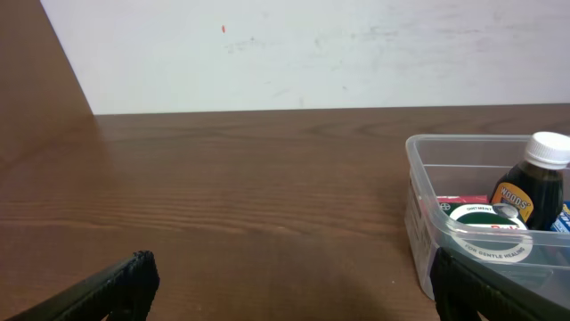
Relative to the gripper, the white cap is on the right.
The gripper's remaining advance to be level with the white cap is 14.0 centimeters.
